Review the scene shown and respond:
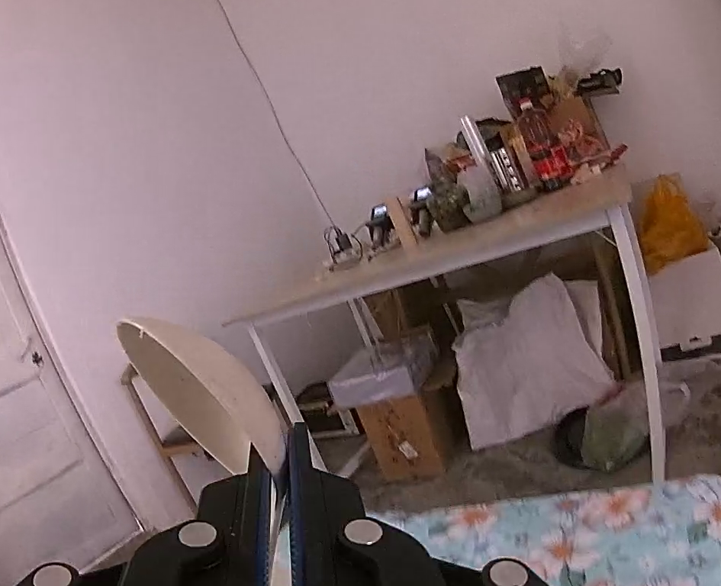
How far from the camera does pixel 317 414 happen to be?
2.040 meters

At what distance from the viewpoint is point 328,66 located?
241.4 cm

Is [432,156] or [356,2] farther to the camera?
[356,2]

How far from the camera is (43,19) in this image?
166.5 centimetres

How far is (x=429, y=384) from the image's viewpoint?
1454 mm

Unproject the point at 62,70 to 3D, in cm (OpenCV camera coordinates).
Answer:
(-134.3, -110.4, 171.9)

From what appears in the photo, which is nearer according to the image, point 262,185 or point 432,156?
point 432,156

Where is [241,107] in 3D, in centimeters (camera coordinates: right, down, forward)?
(-65.5, -109.7, 253.5)

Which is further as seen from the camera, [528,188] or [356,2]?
[356,2]

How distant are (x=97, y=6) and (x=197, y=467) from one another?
2440mm

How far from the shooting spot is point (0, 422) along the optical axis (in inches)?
53.68

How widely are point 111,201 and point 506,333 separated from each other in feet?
5.444

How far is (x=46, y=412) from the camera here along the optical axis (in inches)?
60.08

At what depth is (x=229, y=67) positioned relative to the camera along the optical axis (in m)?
2.545

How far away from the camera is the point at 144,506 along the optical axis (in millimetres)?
1638

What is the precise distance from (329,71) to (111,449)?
2.199 metres

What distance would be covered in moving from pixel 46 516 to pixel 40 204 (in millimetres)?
1289

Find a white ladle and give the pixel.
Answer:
[204,389]
